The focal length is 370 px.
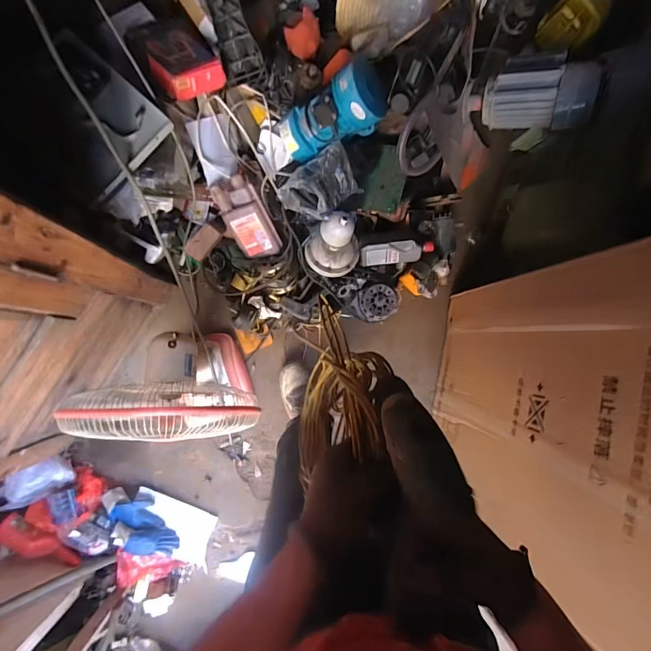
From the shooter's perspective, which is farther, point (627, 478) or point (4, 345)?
point (4, 345)

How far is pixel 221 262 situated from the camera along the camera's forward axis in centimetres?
124.4

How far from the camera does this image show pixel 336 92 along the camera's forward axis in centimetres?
89.0

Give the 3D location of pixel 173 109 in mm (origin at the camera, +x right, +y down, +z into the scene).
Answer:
(-393, -559, 967)

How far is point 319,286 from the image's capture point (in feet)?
4.150

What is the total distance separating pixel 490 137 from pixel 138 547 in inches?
73.46

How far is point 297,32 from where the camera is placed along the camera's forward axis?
40.75 inches

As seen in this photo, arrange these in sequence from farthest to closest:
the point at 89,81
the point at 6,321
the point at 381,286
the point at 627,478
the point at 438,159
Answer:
the point at 381,286 → the point at 438,159 → the point at 89,81 → the point at 6,321 → the point at 627,478

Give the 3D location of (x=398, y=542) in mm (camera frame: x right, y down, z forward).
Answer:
(67, 201, 345)

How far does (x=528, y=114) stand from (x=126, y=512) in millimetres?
1760

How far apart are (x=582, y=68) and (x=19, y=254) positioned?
136.3cm

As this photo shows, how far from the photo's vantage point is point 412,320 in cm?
131.8

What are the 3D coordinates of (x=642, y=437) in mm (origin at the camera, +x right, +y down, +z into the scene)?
(474, 168, 556)

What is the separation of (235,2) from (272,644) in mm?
1187

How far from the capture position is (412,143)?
132.3cm

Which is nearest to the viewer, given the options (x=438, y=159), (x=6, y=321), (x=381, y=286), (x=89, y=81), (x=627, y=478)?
(x=627, y=478)

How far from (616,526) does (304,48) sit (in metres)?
1.305

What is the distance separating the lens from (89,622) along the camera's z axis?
42.75 inches

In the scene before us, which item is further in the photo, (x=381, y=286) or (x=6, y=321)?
(x=381, y=286)

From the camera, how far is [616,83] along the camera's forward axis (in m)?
1.044

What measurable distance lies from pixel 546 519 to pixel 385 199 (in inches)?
35.95

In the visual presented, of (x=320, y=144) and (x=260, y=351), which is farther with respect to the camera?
(x=260, y=351)

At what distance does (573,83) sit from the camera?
1.002 meters
